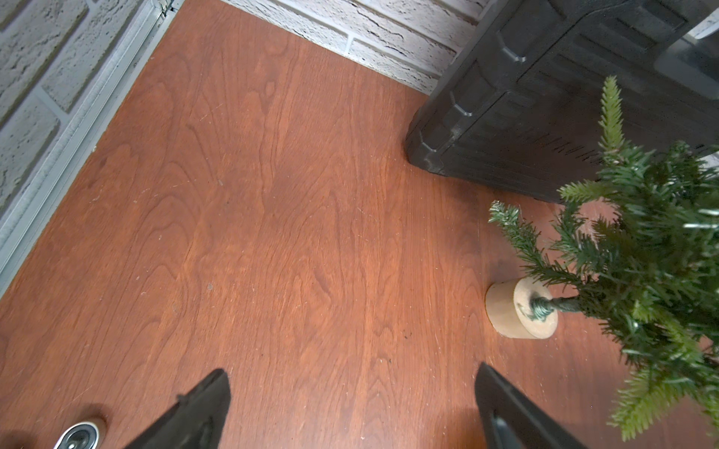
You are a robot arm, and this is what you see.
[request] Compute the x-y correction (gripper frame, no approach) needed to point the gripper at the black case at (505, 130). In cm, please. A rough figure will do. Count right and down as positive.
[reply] (18, -5)
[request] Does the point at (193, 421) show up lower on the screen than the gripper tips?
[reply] yes
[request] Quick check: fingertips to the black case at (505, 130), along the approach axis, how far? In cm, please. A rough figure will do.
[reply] 26
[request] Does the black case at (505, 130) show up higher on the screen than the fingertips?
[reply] yes
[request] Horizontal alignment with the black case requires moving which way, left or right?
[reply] right
